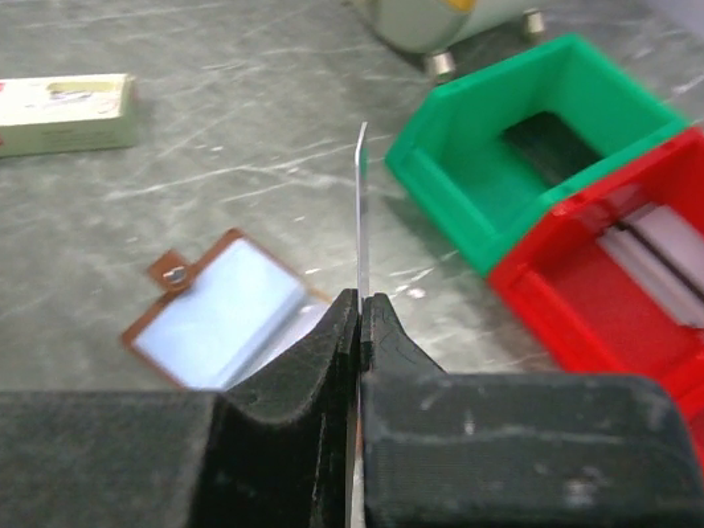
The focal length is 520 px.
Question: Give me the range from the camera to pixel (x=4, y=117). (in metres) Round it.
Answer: Close to 0.40 m.

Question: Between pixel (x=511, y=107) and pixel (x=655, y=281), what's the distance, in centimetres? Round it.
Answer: Somewhere around 17 cm.

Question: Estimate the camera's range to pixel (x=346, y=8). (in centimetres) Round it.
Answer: That's 54 cm.

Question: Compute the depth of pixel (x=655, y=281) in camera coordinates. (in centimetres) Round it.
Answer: 36 cm.

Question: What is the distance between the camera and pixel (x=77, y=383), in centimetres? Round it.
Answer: It's 33 cm away.

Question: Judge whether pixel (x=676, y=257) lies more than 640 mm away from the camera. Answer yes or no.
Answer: No

